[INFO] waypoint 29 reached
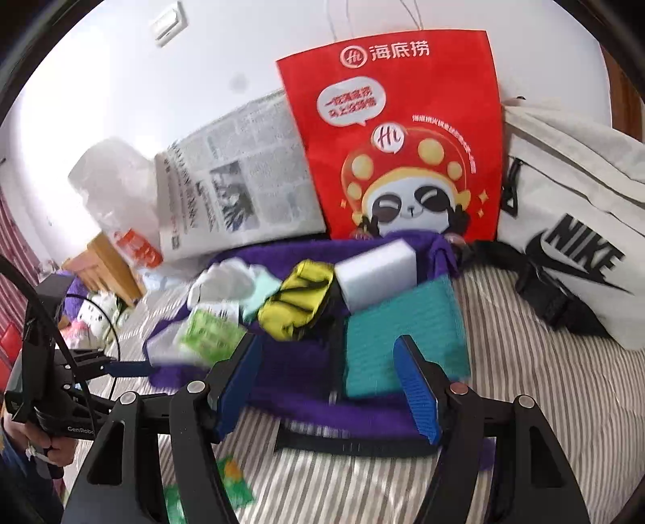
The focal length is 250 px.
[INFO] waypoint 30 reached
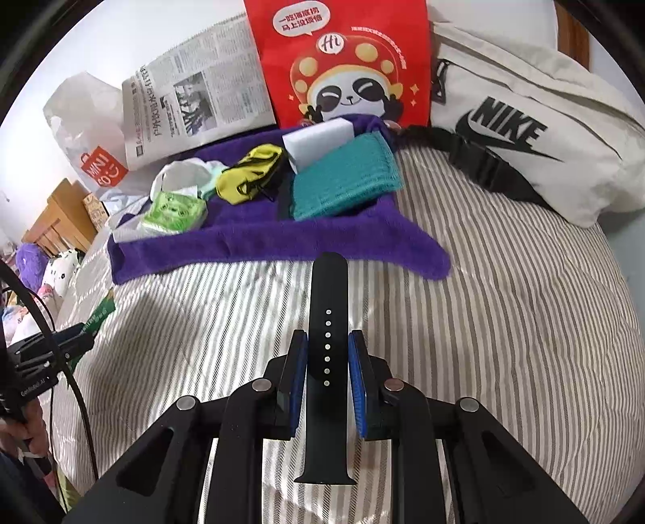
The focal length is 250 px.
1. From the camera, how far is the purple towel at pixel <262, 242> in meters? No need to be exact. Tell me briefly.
I'd estimate 0.20 metres.
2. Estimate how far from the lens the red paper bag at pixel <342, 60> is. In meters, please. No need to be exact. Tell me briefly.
The red paper bag at pixel <342, 60> sits about 0.23 metres away.
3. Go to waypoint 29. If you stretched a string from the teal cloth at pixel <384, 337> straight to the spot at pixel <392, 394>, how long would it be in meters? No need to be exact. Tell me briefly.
The distance is about 0.05 metres.
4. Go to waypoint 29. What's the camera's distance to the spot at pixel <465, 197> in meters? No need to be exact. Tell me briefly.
About 0.24 metres.
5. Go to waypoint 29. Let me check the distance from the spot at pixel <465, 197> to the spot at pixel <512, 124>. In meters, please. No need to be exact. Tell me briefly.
It's about 0.11 metres.
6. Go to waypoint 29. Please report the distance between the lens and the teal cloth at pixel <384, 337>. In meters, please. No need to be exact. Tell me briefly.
It's 0.20 metres away.
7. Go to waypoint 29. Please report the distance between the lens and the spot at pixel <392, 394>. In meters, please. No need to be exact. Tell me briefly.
Depth: 0.16 metres.
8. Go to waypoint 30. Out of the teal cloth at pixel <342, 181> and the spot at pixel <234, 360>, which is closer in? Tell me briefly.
The spot at pixel <234, 360> is closer to the camera.
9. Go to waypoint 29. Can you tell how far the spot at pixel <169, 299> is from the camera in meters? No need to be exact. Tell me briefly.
The spot at pixel <169, 299> sits about 0.41 metres away.
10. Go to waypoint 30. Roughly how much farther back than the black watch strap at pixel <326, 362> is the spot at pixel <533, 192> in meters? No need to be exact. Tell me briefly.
0.09 metres, approximately.
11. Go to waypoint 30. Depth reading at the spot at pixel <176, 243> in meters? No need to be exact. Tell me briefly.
Estimated at 0.21 metres.
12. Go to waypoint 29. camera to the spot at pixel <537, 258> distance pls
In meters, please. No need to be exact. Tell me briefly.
Approximately 0.20 metres.
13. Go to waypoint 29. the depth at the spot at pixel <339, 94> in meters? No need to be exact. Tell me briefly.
The camera is 0.21 metres from the spot at pixel <339, 94>.
